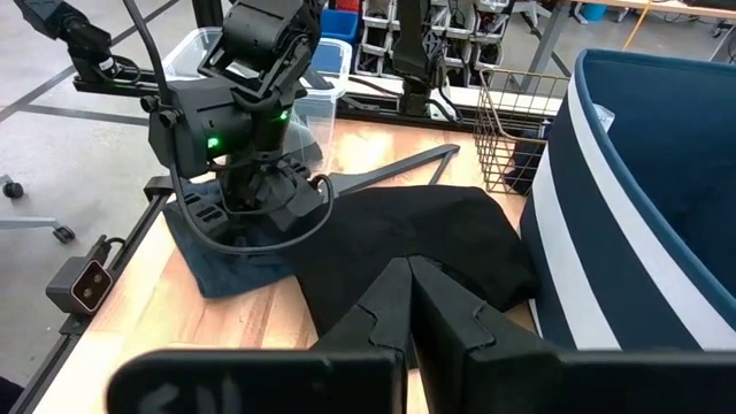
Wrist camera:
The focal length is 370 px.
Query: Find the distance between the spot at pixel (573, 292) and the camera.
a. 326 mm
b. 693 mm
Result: a. 326 mm
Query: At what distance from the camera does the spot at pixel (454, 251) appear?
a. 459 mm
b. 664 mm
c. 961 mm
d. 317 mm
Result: a. 459 mm
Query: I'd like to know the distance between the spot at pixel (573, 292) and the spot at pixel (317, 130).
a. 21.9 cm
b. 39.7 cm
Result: b. 39.7 cm
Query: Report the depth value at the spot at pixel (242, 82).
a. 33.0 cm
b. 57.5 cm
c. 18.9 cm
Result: a. 33.0 cm
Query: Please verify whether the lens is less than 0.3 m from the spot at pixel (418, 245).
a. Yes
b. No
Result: b. No
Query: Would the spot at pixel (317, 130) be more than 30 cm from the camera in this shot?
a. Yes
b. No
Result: a. Yes
